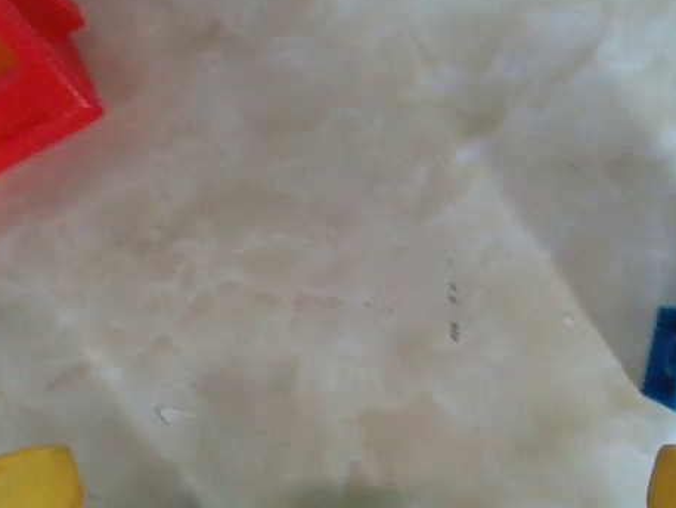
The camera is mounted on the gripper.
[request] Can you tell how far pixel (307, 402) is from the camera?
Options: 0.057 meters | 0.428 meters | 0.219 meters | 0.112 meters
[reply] 0.219 meters
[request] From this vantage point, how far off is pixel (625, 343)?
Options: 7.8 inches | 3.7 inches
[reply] 7.8 inches
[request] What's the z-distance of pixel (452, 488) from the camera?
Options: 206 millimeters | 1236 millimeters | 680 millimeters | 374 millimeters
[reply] 206 millimeters
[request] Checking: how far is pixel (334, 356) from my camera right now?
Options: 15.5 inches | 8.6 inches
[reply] 8.6 inches
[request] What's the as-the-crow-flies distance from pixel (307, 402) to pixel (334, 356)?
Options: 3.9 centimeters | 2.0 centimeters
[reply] 2.0 centimeters
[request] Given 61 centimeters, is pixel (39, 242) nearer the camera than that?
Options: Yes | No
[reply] Yes
